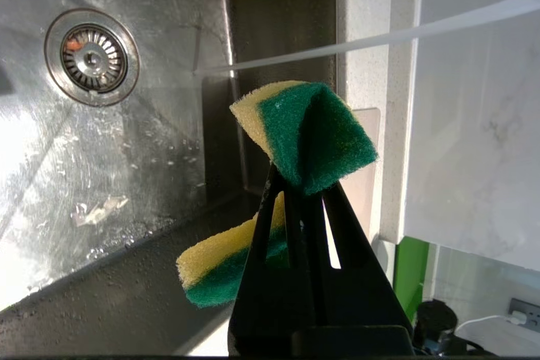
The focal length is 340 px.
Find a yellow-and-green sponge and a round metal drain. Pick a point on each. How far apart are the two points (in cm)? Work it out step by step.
Yellow-and-green sponge: pixel (316, 147), depth: about 10.8 cm
Round metal drain: pixel (92, 60), depth: about 43.0 cm
Difference across the image: about 28.2 cm
Depth difference = 43.0 - 10.8 = 32.2 cm
Straight-line distance = sqrt(difference across the image^2 + depth difference^2) = sqrt(28.2^2 + 32.2^2) = 42.8 cm
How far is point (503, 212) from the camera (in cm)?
58.9
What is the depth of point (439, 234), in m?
0.669
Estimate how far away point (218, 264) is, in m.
0.120
